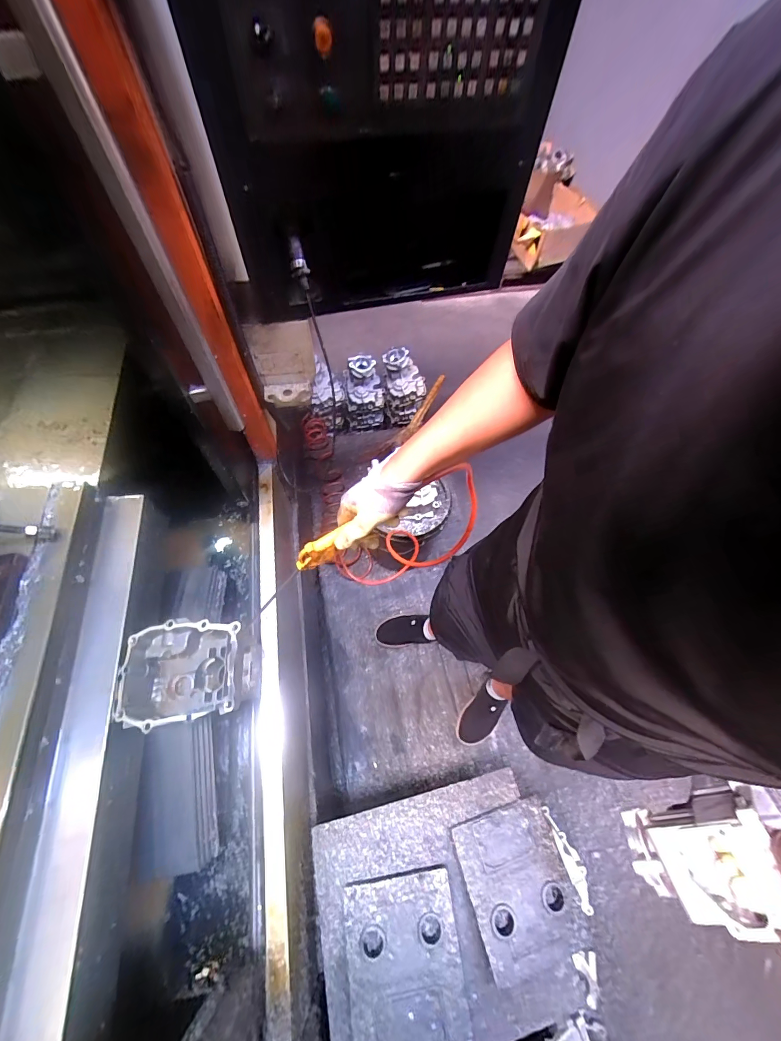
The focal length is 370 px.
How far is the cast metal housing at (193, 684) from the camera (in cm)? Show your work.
Opposite edges: (113, 693), (257, 657)
Physical span ~ 29.5 cm
Apparent span = sqrt((257 - 113)**2 + (693 - 657)**2) = 148 px
Depth = focal length * physical span / apparent span = 370 * 29.5 / 148 = 73.8 cm
